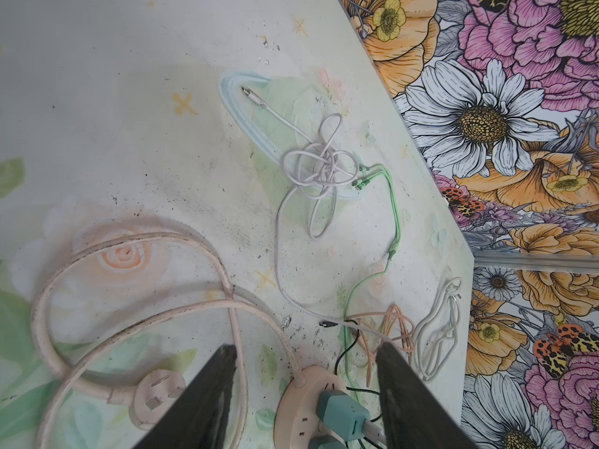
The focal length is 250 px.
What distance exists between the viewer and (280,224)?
0.308 metres

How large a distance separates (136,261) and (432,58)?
565 millimetres

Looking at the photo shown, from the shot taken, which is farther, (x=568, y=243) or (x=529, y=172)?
(x=568, y=243)

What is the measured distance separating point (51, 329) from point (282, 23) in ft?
1.232

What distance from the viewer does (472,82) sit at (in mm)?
470

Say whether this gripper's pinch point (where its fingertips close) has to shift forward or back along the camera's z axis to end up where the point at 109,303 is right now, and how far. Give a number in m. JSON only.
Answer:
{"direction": "forward", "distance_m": 0.101}

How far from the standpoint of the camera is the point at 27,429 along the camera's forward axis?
168 mm

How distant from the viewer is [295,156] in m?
0.327

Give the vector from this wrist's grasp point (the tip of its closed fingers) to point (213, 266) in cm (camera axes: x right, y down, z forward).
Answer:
(-8.6, -1.0, 15.5)

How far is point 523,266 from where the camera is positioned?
83.7cm

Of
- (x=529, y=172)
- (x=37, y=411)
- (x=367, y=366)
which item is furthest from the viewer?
(x=529, y=172)

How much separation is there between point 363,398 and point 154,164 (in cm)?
42.3

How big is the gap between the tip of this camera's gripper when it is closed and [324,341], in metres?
0.276

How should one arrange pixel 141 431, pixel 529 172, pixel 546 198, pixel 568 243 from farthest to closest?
pixel 568 243 → pixel 546 198 → pixel 529 172 → pixel 141 431

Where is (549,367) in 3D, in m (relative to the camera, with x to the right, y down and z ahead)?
(0.699, 0.373, 0.695)

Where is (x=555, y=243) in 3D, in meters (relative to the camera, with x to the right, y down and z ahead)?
(0.774, 0.053, 0.742)

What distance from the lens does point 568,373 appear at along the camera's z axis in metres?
0.668

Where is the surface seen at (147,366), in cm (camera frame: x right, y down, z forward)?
(-12.3, 10.7, 21.1)

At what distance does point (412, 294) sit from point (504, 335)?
1.689 feet

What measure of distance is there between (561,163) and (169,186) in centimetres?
76.1

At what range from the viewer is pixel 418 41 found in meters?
0.450

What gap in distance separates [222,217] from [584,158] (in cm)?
72.9

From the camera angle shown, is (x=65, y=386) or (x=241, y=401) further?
(x=241, y=401)

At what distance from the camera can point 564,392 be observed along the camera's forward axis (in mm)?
658

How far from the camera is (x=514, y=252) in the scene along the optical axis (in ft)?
2.790

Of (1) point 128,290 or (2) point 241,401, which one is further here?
(2) point 241,401

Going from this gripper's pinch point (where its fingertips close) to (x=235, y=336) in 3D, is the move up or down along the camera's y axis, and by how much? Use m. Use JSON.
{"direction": "down", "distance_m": 0.056}
